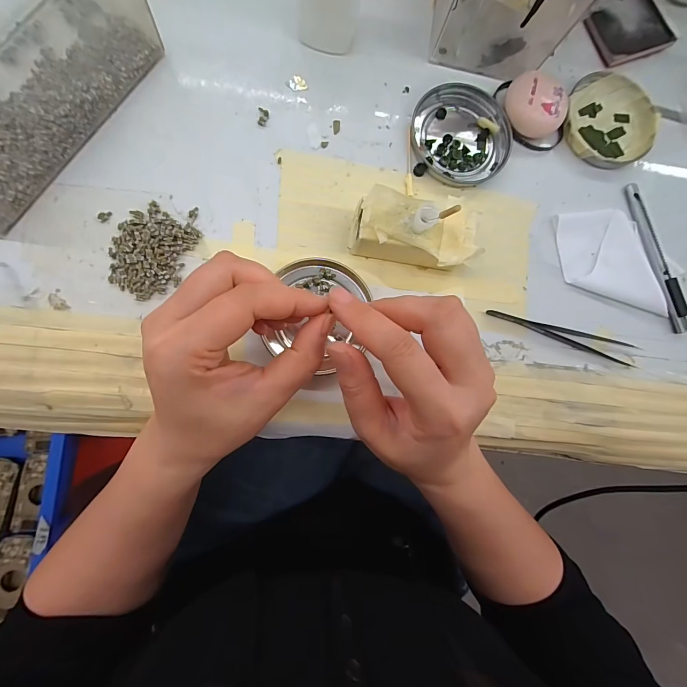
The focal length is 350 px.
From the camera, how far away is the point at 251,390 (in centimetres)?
17.2

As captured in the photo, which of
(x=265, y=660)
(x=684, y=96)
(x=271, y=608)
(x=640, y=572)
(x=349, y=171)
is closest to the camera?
(x=265, y=660)

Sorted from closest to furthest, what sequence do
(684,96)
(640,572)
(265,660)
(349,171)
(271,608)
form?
1. (265,660)
2. (271,608)
3. (349,171)
4. (684,96)
5. (640,572)

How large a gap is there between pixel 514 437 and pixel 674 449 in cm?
13.7

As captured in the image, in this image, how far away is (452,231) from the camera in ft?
0.762

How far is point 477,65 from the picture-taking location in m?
0.282

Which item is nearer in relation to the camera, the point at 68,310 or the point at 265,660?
the point at 265,660

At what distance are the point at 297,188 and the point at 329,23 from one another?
0.414ft

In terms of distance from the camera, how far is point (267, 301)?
6.22 inches

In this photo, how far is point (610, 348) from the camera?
27.7 centimetres

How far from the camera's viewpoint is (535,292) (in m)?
0.273

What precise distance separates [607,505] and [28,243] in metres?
1.691

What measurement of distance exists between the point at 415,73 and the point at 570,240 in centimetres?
18.1

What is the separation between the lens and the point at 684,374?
0.281 m

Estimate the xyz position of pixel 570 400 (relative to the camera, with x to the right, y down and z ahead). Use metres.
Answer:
(0.171, 0.043, 0.264)

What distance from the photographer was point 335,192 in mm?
261

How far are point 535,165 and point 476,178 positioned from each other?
0.054 meters

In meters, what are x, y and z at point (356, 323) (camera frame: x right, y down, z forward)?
(0.006, -0.009, 0.166)

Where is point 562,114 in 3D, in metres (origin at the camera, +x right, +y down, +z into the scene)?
(0.168, -0.176, 0.270)

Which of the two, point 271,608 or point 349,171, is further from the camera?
point 349,171

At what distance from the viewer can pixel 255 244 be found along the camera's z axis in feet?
0.820

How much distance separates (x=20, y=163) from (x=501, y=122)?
33.8 centimetres
